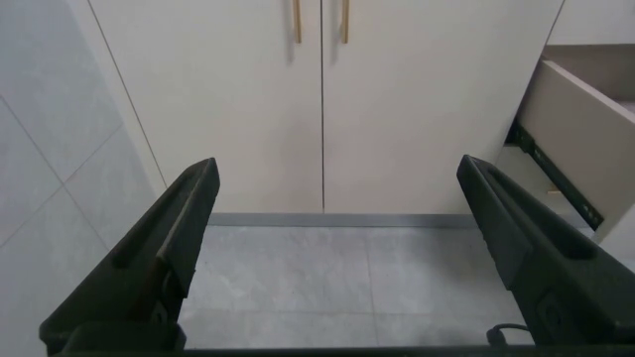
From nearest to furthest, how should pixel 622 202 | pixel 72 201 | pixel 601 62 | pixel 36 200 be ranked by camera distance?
pixel 622 202 < pixel 36 200 < pixel 72 201 < pixel 601 62

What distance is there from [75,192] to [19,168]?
100 millimetres

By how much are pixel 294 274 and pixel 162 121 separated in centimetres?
44.3

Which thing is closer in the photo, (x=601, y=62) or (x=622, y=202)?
(x=622, y=202)

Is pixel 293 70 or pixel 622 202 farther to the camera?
pixel 293 70

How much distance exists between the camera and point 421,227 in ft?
2.808

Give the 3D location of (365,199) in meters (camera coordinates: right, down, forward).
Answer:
(0.114, 0.037, 0.743)

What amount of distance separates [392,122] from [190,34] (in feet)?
1.228

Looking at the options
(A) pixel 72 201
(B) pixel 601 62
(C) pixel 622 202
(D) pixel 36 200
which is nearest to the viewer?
(C) pixel 622 202

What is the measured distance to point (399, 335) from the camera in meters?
0.659

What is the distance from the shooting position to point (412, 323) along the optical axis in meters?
0.675

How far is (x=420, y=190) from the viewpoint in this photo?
71.6cm

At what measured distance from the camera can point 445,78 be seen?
54.3 centimetres

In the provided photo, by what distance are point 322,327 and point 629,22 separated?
2.422ft

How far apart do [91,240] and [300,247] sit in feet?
1.473

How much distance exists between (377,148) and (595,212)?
0.351 metres

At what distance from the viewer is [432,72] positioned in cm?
53.7

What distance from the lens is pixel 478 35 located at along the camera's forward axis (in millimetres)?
494

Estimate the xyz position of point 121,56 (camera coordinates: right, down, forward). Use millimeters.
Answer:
(-324, -213, 535)

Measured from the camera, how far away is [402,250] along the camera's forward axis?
809 millimetres

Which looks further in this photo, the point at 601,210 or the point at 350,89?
the point at 350,89

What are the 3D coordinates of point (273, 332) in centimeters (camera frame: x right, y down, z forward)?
(-8.9, 31.3, 67.8)

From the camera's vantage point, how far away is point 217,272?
0.785 m
